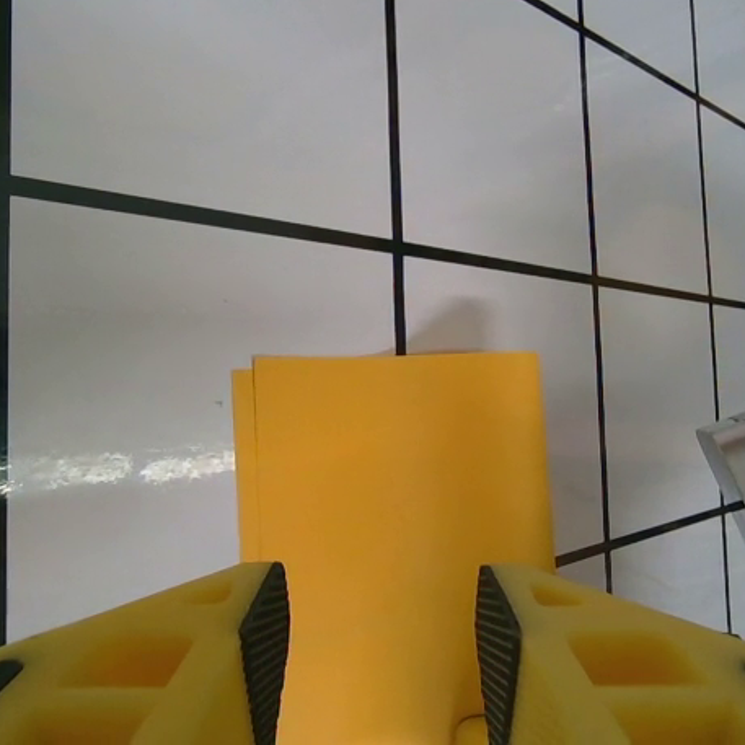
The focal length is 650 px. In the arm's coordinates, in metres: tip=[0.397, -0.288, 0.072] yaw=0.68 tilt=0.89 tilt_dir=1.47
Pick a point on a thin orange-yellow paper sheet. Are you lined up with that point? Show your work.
Thin orange-yellow paper sheet: pixel (393, 471)
Spot straight below the gripper: (197, 540)
Error right in the image ≈ 0.056 m
Error up in the image ≈ 0.013 m
Image right, in the arm's axes = (cos(yaw), sin(yaw)) = (cos(0.68), sin(0.68)) = (0.778, 0.629)
Image up, in the arm's axes = (-sin(yaw), cos(yaw)) = (-0.629, 0.778)
Move = error right * image right + error up * image up = 0.056 * (0.778, 0.629) + 0.013 * (-0.629, 0.778) = (0.035, 0.045) m
New position = tip + move = (0.397, -0.288) + (0.035, 0.045) = (0.432, -0.243) m
Distance to move = sqrt(0.035^2 + 0.045^2) = 0.057 m
Lined up (within 0.02 m)? 0.057 >= 0.02, so no
